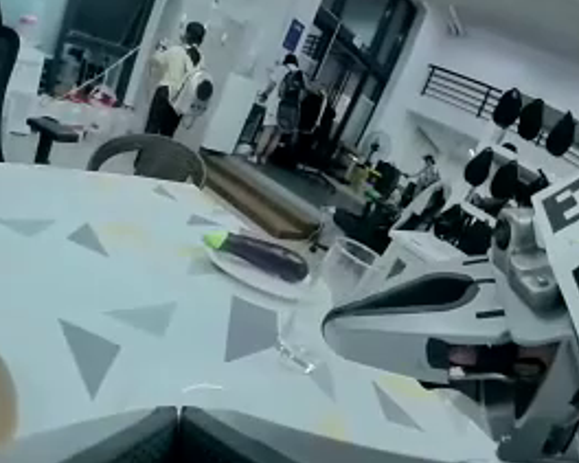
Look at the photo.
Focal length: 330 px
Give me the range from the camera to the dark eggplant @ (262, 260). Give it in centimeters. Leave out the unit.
46.8
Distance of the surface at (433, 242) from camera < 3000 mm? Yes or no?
Yes
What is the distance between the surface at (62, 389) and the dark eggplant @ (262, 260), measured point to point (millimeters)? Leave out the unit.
323
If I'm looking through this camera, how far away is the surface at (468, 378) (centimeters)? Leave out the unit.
15.9
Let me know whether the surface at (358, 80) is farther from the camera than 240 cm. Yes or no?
Yes
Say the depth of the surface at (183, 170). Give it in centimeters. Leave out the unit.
144.8
